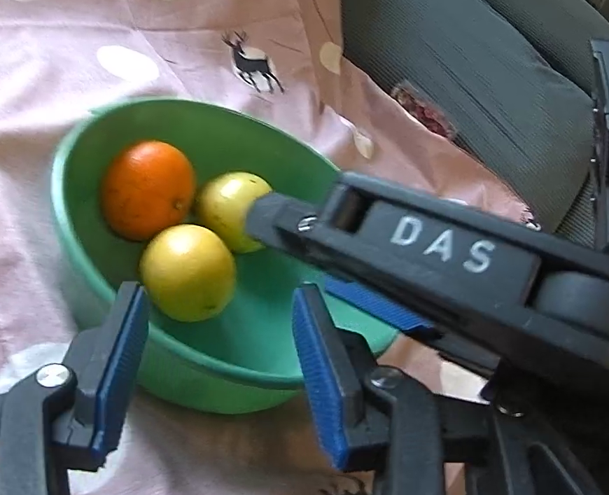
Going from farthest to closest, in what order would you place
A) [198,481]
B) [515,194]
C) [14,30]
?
[515,194] → [14,30] → [198,481]

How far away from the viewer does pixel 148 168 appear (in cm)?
23.2

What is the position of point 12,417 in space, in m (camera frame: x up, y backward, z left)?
(-0.033, -0.060, 0.050)

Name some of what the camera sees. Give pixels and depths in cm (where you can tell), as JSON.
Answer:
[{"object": "green bowl", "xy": [85, 234]}, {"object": "pale green-yellow fruit", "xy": [232, 206], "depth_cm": 26.8}]

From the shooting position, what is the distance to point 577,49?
0.696 meters

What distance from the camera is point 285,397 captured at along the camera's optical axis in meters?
0.184

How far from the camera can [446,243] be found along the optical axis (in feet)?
0.257

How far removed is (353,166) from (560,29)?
625mm

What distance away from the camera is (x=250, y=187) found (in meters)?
0.274

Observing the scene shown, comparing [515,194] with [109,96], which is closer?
[109,96]

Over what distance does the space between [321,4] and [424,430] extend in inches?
26.67

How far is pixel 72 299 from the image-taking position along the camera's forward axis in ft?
0.583

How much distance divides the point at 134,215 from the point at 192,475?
0.483ft

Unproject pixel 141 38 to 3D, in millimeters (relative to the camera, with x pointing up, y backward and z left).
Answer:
(240, -428, 184)

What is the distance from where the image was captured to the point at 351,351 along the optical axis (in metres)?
0.095

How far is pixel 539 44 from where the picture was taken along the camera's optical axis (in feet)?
2.369

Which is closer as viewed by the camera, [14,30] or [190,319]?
[190,319]

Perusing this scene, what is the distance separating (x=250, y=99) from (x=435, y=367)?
34.5 cm
